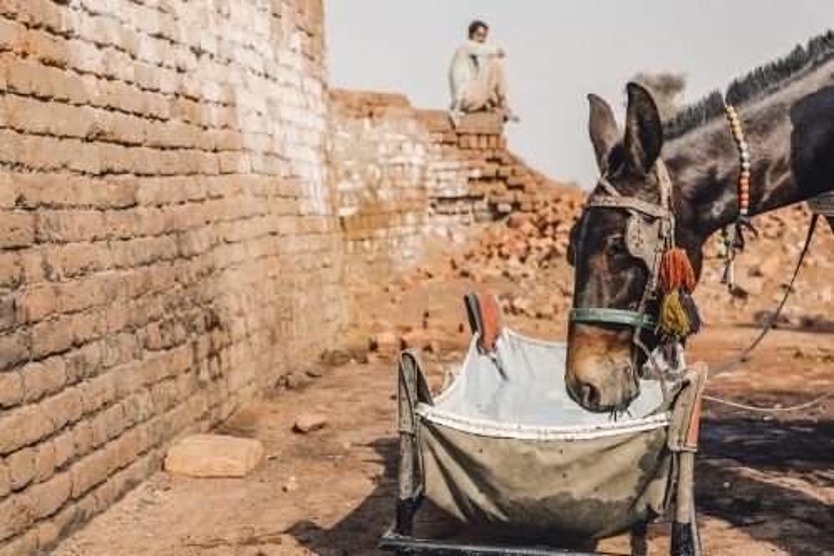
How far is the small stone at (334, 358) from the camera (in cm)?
953.9
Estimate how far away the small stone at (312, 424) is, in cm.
653.5
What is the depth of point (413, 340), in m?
9.938
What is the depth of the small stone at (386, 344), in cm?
969.9
